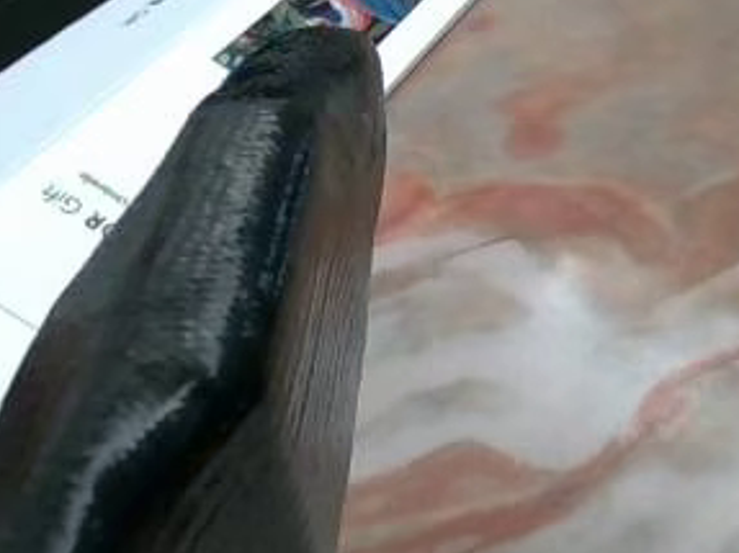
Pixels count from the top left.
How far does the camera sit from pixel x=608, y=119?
287 millimeters.
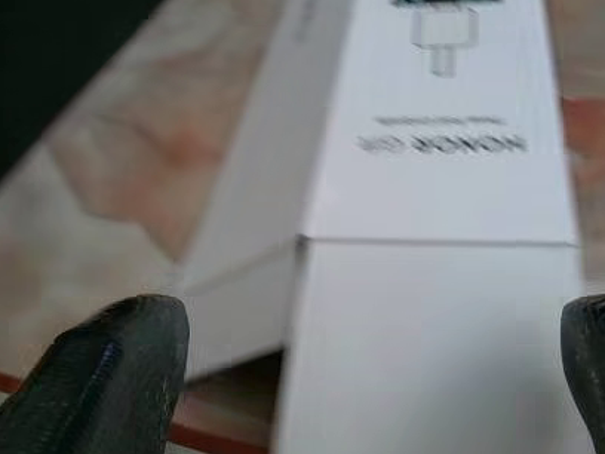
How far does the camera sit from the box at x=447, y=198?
138 millimeters.
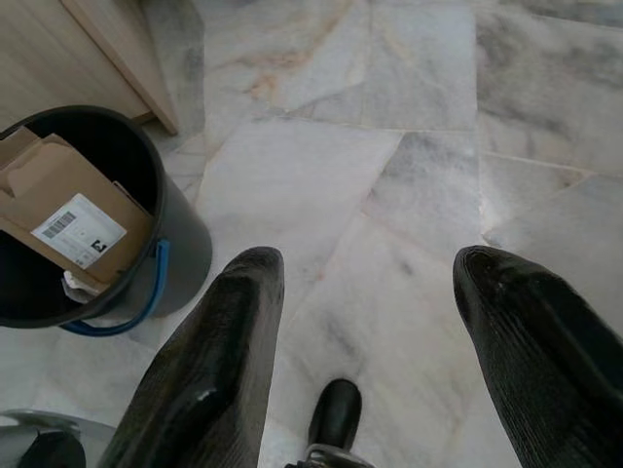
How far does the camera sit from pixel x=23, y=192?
487 millimeters.
